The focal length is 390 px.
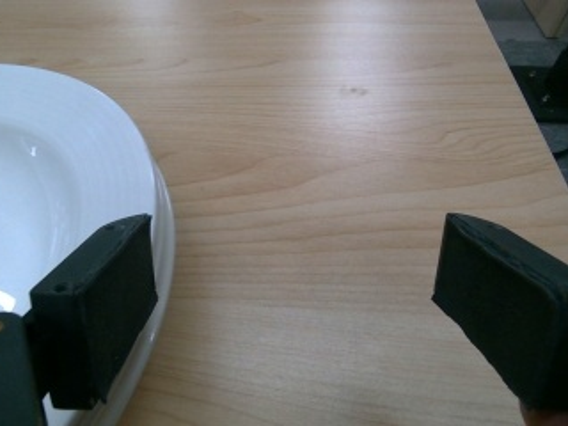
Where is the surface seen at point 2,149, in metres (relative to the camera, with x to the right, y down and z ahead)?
(-0.121, -0.027, 0.159)

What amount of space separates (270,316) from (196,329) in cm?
3.0

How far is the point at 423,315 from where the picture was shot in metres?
0.15

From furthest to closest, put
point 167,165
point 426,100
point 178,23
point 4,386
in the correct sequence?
point 178,23 > point 426,100 > point 167,165 > point 4,386

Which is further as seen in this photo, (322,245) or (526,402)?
(322,245)

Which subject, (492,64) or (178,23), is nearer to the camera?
(492,64)

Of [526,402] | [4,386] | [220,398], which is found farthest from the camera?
[220,398]

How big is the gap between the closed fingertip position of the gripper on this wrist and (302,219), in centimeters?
7.2

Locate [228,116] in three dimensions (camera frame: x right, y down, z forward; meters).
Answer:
(-0.034, -0.059, 0.233)

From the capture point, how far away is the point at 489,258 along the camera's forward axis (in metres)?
0.08

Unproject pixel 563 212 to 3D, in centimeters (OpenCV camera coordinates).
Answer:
(12.9, 0.0, 18.5)

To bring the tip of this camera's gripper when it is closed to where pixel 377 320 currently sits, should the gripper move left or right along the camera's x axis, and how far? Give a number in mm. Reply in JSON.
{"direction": "right", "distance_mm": 33}

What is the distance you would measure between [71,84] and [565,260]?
0.730 ft

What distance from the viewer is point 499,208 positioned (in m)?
0.19

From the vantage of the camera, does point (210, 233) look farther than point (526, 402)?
Yes

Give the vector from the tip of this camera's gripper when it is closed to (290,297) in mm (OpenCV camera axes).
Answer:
(0, 28, 47)

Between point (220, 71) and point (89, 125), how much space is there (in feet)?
0.45

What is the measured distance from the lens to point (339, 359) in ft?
0.47

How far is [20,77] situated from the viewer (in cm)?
16.3

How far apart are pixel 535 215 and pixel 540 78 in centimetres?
160.0

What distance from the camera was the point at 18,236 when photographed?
152 millimetres

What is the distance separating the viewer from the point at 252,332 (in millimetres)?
150

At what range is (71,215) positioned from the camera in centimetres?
13.5

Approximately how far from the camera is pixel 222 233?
0.18 meters

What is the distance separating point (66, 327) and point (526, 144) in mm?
231

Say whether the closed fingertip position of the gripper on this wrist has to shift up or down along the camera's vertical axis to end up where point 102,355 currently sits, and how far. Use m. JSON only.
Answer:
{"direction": "down", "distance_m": 0.019}

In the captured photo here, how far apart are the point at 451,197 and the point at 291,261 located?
3.36 inches
